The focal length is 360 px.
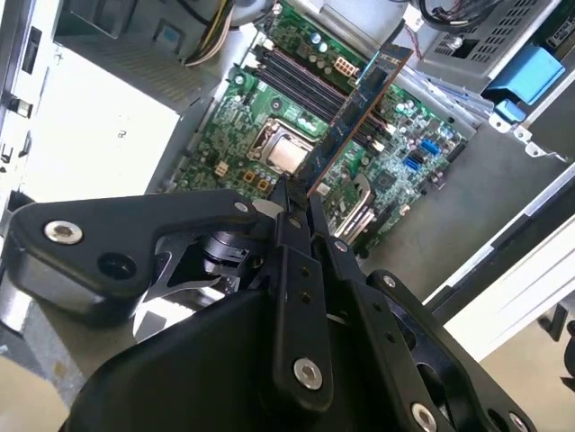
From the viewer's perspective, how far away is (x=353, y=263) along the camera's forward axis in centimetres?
11.7

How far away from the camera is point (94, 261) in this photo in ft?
0.215

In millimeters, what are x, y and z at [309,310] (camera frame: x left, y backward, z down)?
(-5, -79, 21)

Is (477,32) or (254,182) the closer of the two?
(477,32)

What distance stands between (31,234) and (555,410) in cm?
276.0

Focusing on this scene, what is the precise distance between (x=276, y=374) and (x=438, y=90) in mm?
382

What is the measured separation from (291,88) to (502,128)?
194 millimetres

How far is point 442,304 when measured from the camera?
0.289 metres

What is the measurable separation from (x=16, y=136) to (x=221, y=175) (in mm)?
199

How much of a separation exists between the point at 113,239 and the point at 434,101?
0.373 meters

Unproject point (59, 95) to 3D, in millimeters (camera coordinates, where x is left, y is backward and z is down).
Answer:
(145, -224, -77)

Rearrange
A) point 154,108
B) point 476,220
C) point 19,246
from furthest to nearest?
1. point 476,220
2. point 154,108
3. point 19,246

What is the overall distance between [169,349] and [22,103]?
0.231 meters

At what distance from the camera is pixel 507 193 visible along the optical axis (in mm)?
299

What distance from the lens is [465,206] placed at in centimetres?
33.9

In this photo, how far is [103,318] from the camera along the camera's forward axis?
64 mm

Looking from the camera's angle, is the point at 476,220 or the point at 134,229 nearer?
the point at 134,229

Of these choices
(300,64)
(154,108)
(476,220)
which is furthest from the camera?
(300,64)

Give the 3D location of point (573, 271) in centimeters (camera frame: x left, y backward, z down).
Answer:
(-39.7, -49.1, 7.7)

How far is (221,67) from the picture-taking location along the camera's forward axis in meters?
0.357

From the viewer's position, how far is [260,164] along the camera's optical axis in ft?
1.297

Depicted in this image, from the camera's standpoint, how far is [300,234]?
11.6 cm

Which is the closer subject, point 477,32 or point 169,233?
point 169,233
